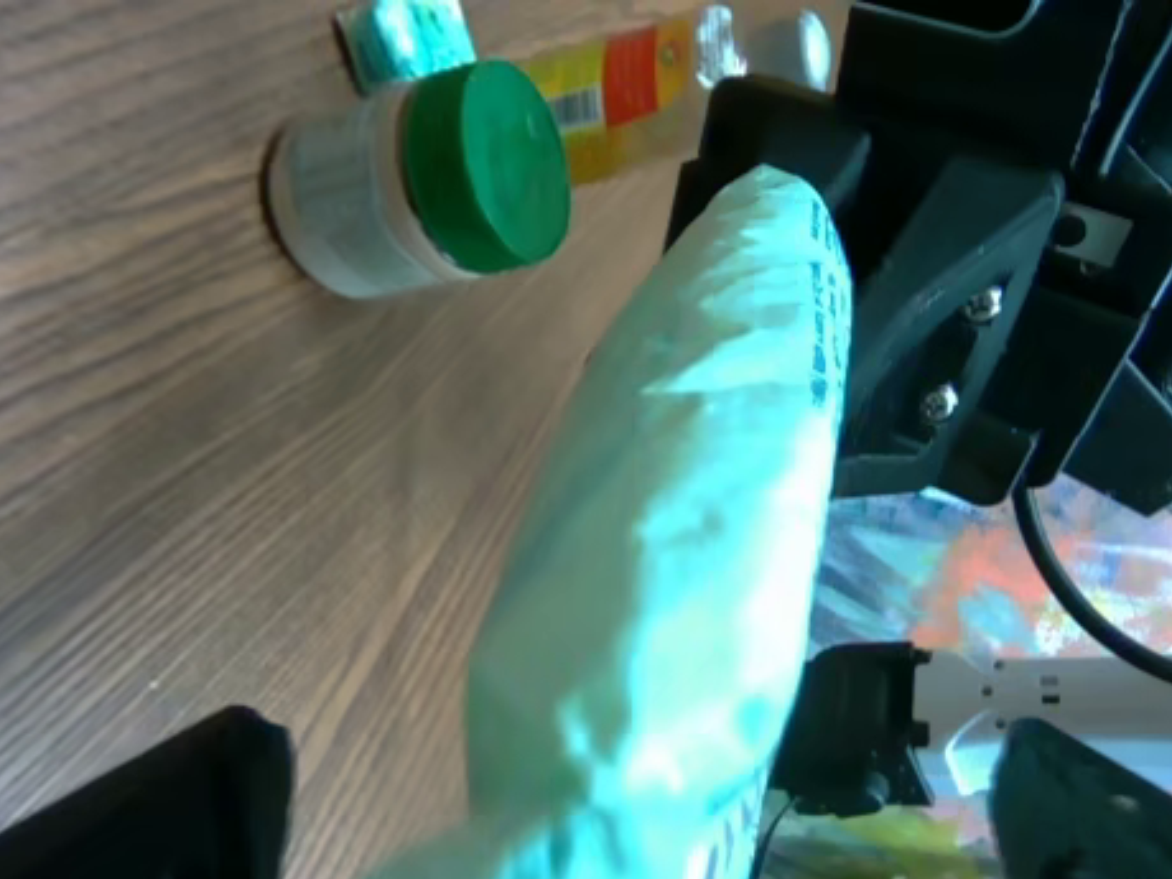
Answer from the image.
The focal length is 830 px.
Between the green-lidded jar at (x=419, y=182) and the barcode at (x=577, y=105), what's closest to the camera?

The green-lidded jar.

